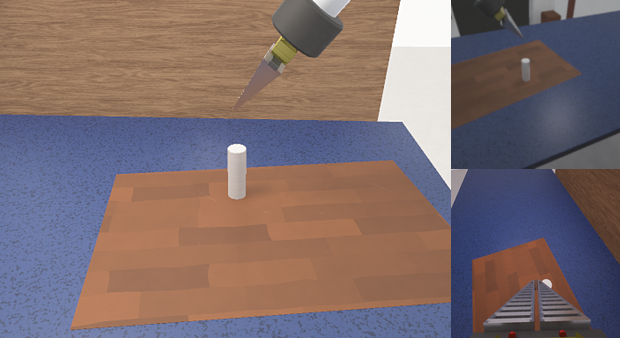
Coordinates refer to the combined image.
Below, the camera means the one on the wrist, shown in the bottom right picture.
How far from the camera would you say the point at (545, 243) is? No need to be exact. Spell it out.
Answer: fifteen inches
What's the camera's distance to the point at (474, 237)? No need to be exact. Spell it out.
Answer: sixteen inches
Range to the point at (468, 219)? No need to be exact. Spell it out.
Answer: eighteen inches
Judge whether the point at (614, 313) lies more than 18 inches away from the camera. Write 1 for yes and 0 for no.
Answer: 0
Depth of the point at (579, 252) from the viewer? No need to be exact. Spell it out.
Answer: fourteen inches
